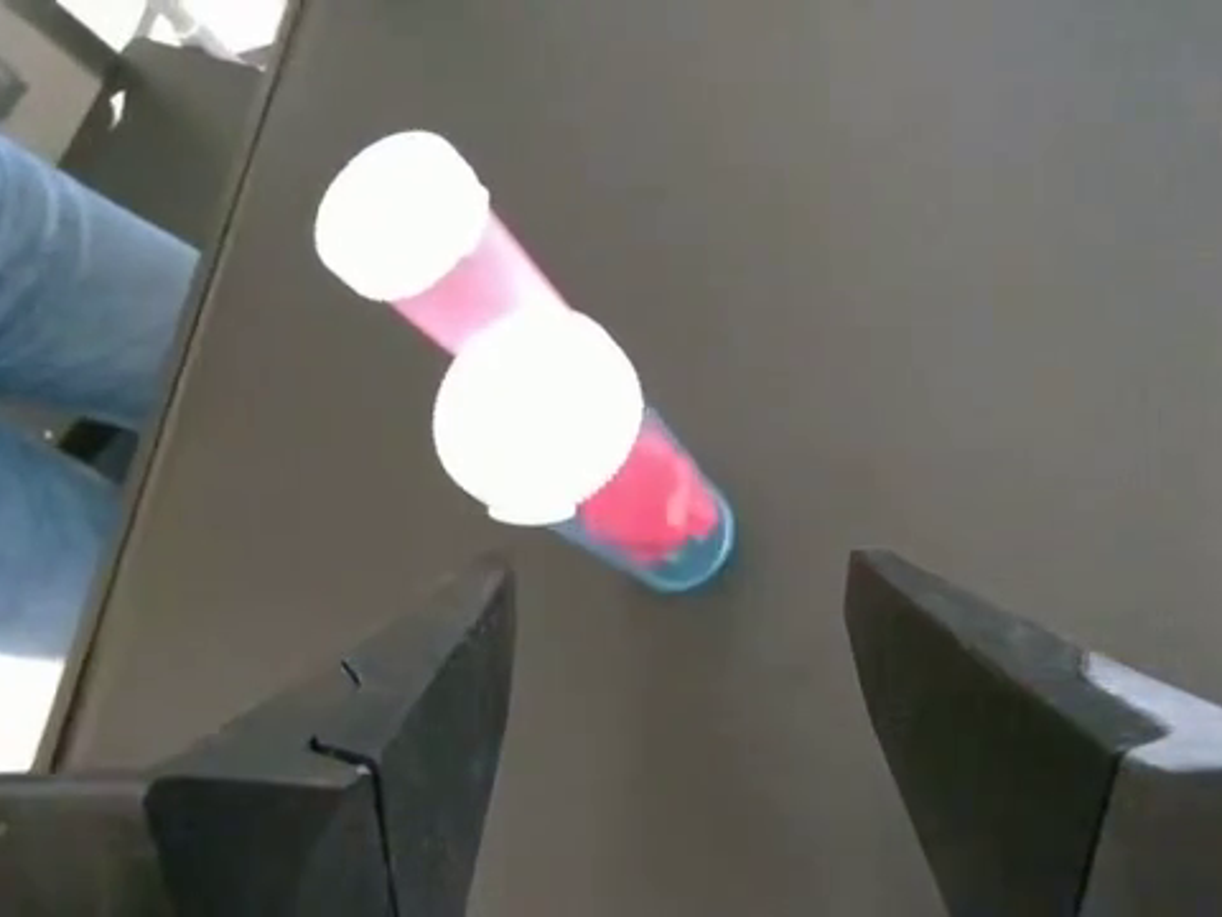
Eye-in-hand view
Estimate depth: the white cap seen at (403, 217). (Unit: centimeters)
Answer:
12.2 centimeters.
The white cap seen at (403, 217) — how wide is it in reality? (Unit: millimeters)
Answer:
26 millimeters.
